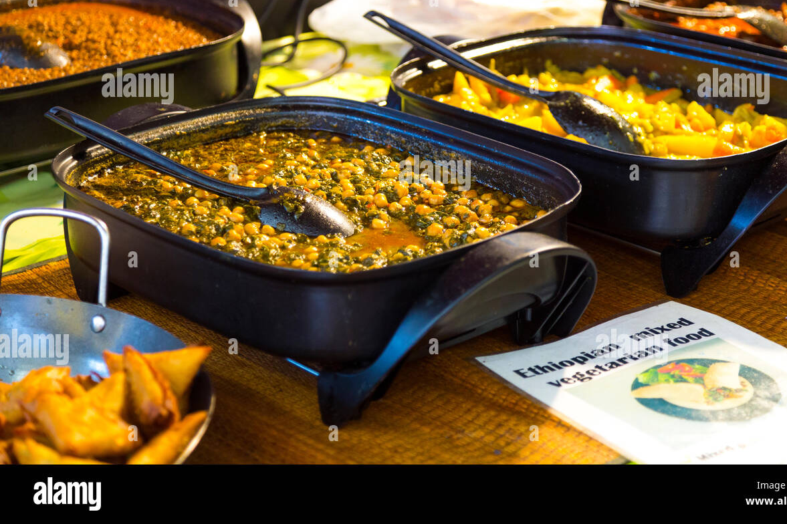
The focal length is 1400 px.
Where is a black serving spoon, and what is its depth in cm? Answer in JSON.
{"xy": [267, 198], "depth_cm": 99.6}
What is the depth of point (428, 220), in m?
1.004
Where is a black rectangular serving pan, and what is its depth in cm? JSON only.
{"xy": [348, 301], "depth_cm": 87.7}
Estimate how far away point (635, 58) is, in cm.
131.5
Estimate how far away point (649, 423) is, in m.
0.931
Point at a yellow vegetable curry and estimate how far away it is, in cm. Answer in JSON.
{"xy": [637, 106], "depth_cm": 121.9}
